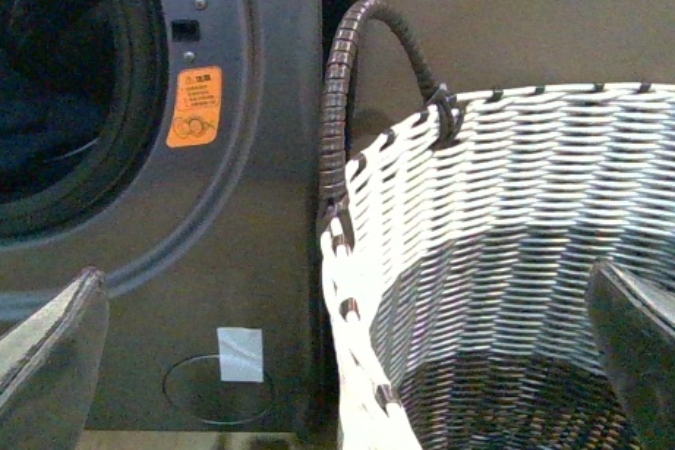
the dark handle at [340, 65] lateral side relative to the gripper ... right
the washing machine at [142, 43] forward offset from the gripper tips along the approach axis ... 29.2 cm
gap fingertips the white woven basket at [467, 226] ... 36.9 cm
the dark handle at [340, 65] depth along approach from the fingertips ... 16.6 cm
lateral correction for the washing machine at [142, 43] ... left
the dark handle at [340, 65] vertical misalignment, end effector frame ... 2.8 cm down
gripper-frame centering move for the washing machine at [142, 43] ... 10.3 cm left and 6.4 cm down
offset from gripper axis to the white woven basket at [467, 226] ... 13.0 cm right and 20.5 cm down
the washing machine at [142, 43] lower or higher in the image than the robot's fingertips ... higher
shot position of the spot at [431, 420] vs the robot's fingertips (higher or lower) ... lower
